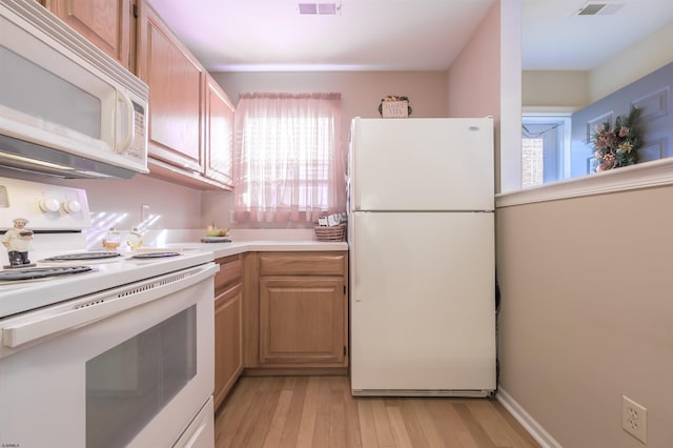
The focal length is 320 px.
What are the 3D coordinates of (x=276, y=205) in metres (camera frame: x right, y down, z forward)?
(-0.51, -0.16, 2.75)

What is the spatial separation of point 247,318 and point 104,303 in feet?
5.16

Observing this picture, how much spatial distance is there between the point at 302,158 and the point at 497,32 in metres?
1.61

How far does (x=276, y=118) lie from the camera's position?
2.74 m

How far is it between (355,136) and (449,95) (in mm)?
1392

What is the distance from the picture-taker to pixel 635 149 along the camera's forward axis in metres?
2.05

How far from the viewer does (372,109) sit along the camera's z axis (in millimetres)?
2822

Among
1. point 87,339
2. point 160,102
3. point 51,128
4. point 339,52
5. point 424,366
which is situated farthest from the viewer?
point 339,52

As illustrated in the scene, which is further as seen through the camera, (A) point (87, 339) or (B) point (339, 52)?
(B) point (339, 52)

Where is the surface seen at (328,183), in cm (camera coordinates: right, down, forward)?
(-7, -34, 274)

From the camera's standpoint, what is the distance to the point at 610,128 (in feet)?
7.37

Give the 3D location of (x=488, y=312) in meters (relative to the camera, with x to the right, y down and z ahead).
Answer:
(0.88, 0.52, 1.87)

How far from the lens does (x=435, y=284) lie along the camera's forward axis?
1.88m

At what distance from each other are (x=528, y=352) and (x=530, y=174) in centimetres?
188

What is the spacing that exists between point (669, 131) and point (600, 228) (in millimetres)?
1277

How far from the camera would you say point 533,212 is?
63.1 inches

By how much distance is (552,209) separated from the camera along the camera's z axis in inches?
57.6

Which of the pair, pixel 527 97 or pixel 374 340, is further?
pixel 527 97

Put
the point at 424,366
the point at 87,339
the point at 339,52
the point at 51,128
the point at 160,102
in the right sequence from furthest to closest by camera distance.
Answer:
the point at 339,52, the point at 424,366, the point at 160,102, the point at 51,128, the point at 87,339

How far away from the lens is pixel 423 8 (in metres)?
1.98

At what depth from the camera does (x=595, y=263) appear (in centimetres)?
122

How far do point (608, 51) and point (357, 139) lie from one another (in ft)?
7.44

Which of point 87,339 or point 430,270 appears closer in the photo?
point 87,339
